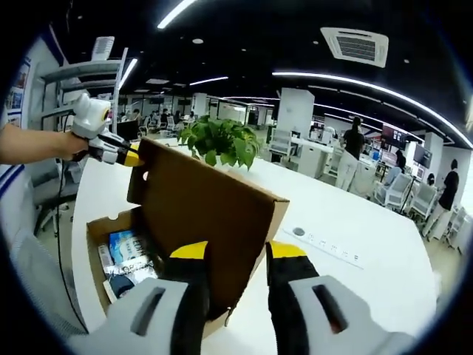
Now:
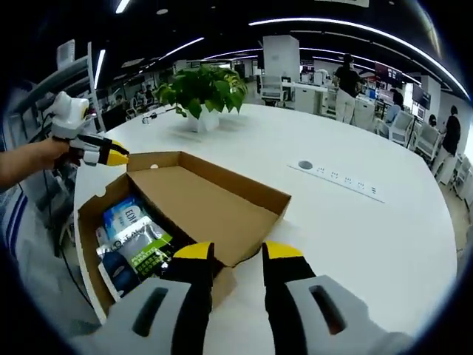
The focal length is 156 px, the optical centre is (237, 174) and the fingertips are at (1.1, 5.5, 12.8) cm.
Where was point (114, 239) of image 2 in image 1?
[123, 264]
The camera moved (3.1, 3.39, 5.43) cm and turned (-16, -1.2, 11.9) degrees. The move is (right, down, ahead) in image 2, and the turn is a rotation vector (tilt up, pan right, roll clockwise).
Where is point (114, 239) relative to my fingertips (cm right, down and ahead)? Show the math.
Same point in image 1: (123, 264)
Lens distortion: too large to triangulate
Estimated depth ≈ 17.8 cm
Right of the camera ≈ -19.8 cm
Down from the camera ≈ 10.4 cm
Offset = (right, down, depth) - fingertips = (-19.8, 10.4, 17.8) - (1.1, 5.5, 12.8) = (-20.9, 4.9, 5.0) cm
Between the fingers? no
